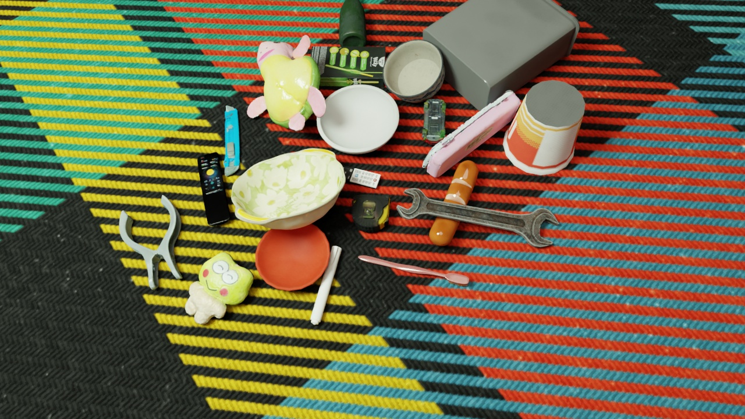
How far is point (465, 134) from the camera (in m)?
0.913
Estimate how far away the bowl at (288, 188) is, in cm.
89.1
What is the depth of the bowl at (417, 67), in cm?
100.2
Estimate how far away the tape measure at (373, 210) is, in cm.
90.2
